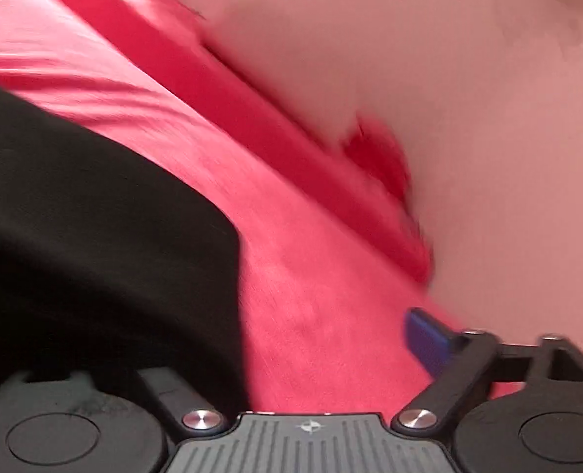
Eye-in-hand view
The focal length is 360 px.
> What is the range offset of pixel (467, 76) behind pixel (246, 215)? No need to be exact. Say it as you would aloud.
One hundred twelve centimetres.
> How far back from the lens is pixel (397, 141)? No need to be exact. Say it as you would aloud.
One hundred sixty-six centimetres.
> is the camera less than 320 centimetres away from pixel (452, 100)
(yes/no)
Yes.
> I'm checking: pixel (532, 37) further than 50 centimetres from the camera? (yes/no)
Yes.
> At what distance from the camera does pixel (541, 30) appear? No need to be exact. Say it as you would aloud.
One hundred eighteen centimetres.
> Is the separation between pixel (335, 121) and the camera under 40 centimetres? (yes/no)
No.
